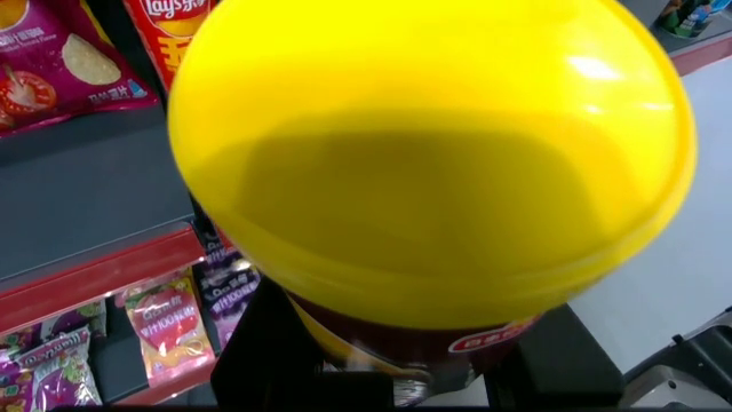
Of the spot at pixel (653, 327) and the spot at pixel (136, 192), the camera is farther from the spot at pixel (653, 327).
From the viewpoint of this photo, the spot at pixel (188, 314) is sixty-seven centimetres away.
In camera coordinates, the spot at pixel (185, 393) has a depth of sixty-six centimetres.
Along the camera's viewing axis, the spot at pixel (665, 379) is thirty-nine centimetres out.
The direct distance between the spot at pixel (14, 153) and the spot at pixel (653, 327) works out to seventy-four centimetres.
